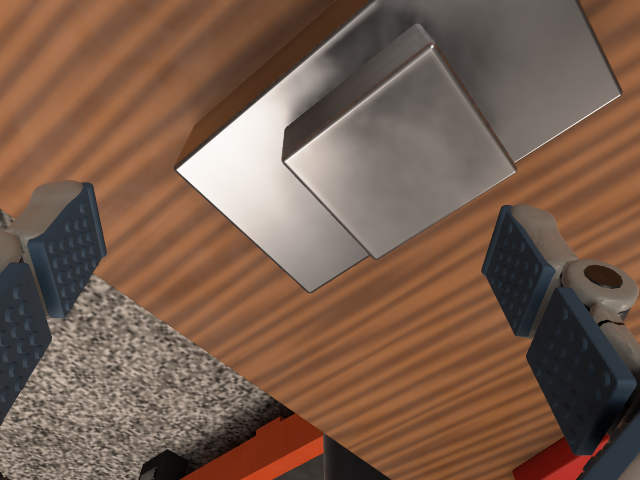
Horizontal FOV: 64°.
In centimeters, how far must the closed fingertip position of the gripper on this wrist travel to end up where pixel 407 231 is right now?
5.7

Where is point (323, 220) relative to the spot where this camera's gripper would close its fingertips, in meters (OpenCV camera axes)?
(0.007, -0.005, 0.073)

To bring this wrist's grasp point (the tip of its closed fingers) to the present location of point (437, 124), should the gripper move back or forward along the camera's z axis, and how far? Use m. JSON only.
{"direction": "forward", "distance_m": 0.021}

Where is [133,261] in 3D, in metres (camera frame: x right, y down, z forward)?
(-0.103, 0.012, 0.280)

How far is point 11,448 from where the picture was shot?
1.788 m

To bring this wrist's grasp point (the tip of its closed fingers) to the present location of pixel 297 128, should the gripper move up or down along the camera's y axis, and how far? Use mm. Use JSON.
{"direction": "up", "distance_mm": 35}

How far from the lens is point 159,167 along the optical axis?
0.813 feet

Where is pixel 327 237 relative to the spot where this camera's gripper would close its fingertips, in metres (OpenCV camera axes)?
(0.009, 0.003, 0.078)

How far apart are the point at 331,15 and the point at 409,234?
0.286 ft

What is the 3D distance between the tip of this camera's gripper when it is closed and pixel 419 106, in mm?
55

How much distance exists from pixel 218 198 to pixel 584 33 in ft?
0.477

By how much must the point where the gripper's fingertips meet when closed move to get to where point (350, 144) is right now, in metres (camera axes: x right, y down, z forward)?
(0.015, -0.027, 0.024)

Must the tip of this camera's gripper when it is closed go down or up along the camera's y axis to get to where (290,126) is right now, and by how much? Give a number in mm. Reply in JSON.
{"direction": "up", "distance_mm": 38}

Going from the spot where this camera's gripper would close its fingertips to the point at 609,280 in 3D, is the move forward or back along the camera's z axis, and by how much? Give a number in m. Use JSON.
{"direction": "back", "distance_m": 0.032}

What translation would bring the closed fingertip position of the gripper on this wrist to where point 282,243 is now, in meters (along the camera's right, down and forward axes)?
(-0.011, 0.005, 0.080)

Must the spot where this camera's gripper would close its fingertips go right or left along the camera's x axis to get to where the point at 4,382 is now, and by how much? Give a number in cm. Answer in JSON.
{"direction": "left", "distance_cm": 5.3}

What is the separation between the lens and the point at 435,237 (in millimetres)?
274

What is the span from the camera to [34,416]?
1.690 meters

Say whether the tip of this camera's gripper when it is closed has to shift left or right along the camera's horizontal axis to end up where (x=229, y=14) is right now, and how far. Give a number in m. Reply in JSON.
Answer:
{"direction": "left", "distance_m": 0.032}

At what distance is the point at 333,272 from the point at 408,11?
111 mm
